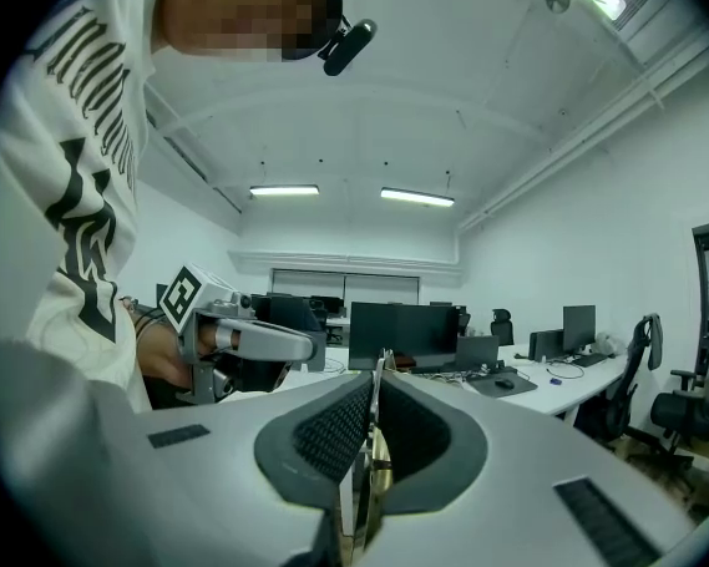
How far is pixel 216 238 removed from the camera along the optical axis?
3.569 meters

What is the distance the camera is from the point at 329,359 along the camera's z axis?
54.63 inches

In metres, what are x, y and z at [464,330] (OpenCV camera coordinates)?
(2.120, 0.945, 3.254)

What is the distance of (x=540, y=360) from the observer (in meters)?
1.029

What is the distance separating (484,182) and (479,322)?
2.760 m

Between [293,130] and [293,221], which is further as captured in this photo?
[293,221]

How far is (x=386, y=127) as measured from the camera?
2.087 m

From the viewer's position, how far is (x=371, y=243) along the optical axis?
13.693ft

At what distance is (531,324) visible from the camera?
1.997 m

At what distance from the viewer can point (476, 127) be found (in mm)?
1723

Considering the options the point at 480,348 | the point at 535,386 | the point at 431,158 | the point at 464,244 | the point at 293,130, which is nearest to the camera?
the point at 535,386

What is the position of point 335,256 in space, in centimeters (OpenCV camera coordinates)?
(-38.6, -55.8, 382.7)

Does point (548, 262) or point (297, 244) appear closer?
point (548, 262)

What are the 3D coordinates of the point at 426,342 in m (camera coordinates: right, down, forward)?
(0.397, 0.330, 0.976)

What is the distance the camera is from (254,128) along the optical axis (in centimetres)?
217.7

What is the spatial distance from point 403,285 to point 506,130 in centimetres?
365.8

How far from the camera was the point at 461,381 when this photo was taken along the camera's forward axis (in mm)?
955

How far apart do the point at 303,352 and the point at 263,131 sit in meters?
3.372

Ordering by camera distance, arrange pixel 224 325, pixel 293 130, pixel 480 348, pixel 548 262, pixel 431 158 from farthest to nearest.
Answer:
pixel 431 158 → pixel 293 130 → pixel 548 262 → pixel 480 348 → pixel 224 325

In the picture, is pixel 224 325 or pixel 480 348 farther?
pixel 480 348

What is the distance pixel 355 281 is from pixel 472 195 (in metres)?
3.186

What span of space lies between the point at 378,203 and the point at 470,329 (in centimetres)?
347.7

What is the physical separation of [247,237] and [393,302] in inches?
155.22
